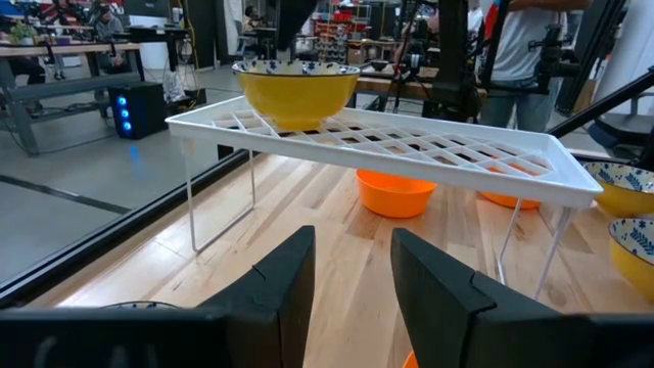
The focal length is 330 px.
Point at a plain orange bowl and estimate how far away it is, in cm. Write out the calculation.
Location: (393, 194)
Edges: (358, 190), (427, 202)
Apparent span = √((427 - 358)² + (202 - 190)²) = 70 px
Actual span ≈ 9.6 cm
Distance = focal length · actual span / apparent span = 330 · 9.6 / 70 = 45.3 cm
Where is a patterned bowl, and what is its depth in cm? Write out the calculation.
Location: (298, 91)
Edges: (244, 95), (351, 95)
Apparent span = 351 - 244 = 107 px
Actual span ≈ 9.8 cm
Distance = focal length · actual span / apparent span = 330 · 9.8 / 107 = 30.2 cm
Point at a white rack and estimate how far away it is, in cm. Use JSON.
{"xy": [514, 163], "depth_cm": 27.7}
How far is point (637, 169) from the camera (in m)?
0.52
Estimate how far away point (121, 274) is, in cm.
33.9
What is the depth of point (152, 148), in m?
3.00
